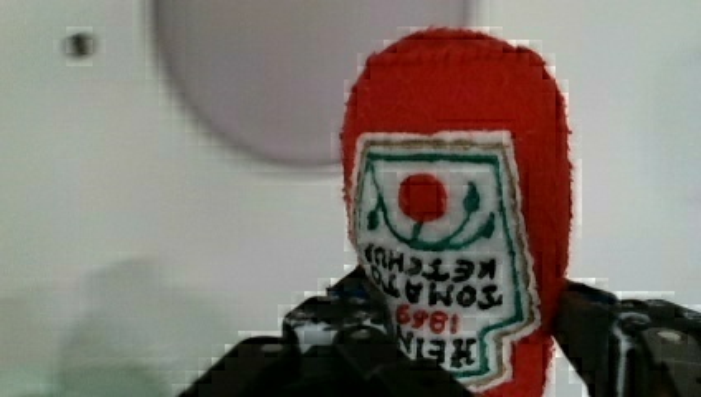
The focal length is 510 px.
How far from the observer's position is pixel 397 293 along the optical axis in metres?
0.133

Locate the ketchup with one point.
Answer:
(458, 224)

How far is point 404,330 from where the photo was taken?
0.441 feet

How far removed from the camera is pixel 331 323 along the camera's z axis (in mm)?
115

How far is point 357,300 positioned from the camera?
0.129 meters

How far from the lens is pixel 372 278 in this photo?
0.451ft

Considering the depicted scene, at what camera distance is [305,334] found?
0.112 m

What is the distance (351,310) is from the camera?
4.86 inches
